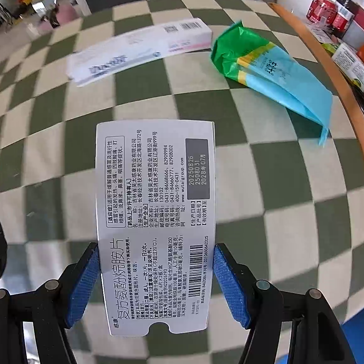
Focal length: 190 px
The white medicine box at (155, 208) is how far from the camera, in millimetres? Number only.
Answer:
116
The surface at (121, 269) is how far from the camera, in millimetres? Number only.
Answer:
110
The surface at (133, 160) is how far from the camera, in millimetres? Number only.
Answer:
115
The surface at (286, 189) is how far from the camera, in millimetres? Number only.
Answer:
200
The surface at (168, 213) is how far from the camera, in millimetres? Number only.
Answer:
117
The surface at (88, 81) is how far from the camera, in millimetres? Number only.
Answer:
232
